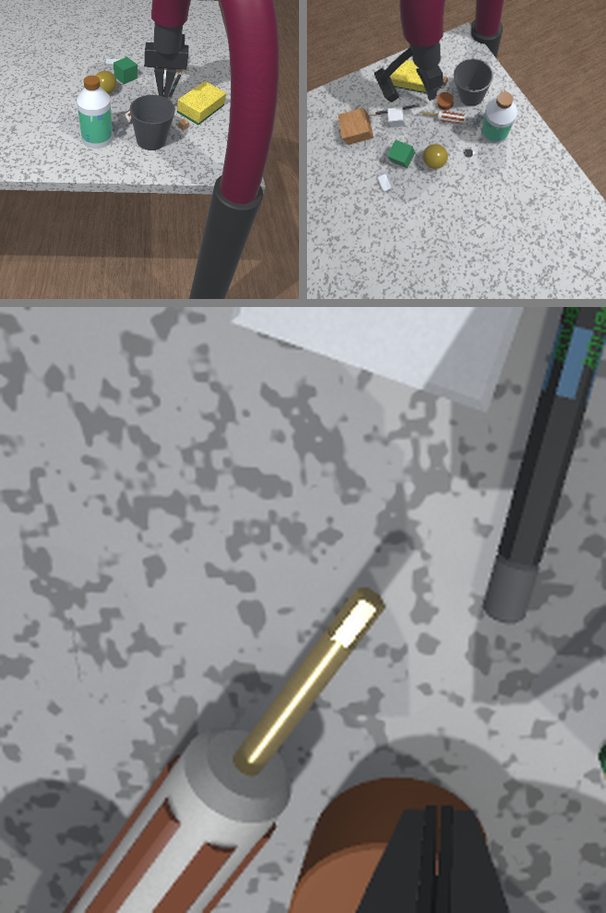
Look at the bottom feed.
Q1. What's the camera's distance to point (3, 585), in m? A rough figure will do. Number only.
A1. 0.15

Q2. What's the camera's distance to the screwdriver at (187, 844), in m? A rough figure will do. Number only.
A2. 0.13

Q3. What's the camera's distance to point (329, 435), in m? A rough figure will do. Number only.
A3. 0.12

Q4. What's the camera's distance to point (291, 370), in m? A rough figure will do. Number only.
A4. 0.12

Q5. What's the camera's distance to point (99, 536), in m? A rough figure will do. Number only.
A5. 0.14

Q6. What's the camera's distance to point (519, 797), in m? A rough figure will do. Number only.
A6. 0.14

